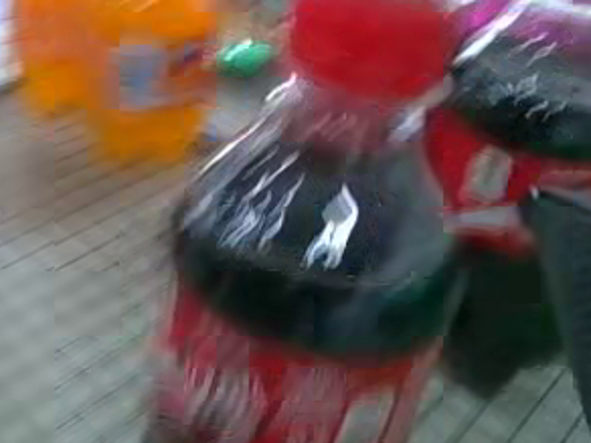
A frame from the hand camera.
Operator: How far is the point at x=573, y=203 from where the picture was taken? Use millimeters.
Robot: Estimated at 98 mm.
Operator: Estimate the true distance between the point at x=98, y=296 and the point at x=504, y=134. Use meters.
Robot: Looks like 0.153 m.
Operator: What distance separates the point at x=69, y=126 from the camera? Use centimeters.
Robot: Depth: 39.3 cm.
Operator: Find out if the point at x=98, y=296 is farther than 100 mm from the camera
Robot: Yes.
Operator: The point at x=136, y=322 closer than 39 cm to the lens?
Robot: Yes.
